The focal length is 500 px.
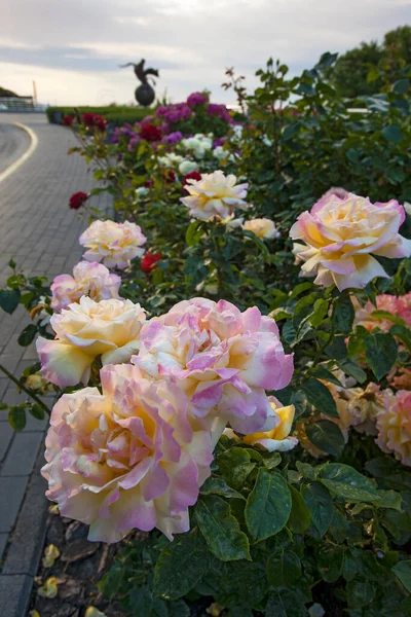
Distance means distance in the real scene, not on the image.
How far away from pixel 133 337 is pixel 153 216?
2.46 metres

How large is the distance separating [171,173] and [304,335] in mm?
2423

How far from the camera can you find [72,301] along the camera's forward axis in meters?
1.21

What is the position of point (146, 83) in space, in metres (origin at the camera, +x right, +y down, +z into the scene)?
(-2.16, -8.22, 18.33)

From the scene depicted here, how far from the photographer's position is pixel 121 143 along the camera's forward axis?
632 cm

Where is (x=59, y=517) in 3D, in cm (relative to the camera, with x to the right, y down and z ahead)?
(-59, 85, 203)

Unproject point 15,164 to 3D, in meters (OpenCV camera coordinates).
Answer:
(-4.41, -3.36, 11.64)

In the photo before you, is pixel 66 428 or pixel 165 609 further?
pixel 165 609

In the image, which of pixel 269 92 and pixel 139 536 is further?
pixel 269 92

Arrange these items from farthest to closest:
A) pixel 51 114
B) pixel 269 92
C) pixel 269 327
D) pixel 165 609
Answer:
pixel 51 114 → pixel 269 92 → pixel 165 609 → pixel 269 327

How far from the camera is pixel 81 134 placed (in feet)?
11.6

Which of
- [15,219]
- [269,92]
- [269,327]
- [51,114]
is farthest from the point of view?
[51,114]

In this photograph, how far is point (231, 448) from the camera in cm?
76

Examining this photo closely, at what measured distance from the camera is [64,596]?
5.57 feet

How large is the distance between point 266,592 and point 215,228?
3.74 feet

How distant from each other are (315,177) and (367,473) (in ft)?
5.64

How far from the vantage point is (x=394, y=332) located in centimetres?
118

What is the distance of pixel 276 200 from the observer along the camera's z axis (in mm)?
2945

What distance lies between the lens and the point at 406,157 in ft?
8.35

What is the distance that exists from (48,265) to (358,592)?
14.6 ft

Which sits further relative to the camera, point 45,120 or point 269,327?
point 45,120

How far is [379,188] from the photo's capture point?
2639 millimetres

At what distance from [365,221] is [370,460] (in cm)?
84
